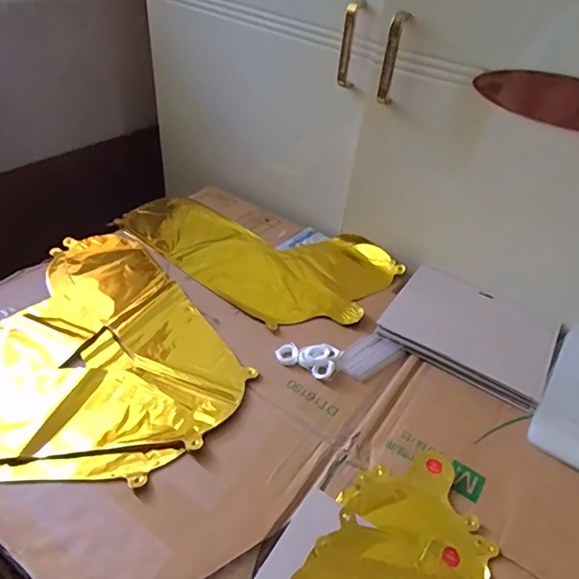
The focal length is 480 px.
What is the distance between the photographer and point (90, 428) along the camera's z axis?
0.467 m

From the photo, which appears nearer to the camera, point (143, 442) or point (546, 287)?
point (143, 442)

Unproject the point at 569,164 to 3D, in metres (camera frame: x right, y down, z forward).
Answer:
(0.356, -0.159, 0.616)

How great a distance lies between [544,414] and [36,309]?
2.232 ft

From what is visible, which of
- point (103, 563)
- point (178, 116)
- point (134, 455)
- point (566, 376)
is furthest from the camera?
point (178, 116)

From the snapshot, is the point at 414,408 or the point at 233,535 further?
the point at 414,408

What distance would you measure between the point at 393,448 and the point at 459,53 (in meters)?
0.509

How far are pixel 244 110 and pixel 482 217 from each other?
683 millimetres

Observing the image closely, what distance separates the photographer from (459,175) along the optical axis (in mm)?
678

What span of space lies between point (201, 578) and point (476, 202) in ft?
1.889

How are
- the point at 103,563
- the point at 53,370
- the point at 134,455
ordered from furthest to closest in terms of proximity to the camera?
the point at 53,370 > the point at 134,455 > the point at 103,563

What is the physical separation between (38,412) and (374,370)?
1.196ft

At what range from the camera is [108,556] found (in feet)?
1.264

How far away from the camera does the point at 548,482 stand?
47.3 centimetres

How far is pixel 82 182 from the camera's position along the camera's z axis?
3.563ft

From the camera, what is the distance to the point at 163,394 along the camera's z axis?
503 millimetres

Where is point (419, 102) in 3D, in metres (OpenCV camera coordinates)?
(0.170, -0.244, 0.636)

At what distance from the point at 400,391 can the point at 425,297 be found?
19.1cm

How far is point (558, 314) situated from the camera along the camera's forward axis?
65.2 cm

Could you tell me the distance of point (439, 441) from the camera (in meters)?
0.499

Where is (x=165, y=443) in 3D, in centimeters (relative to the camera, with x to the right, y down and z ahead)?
(-12.1, 15.1, 46.5)

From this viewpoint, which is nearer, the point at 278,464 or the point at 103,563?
the point at 103,563

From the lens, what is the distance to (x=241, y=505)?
1.394 feet
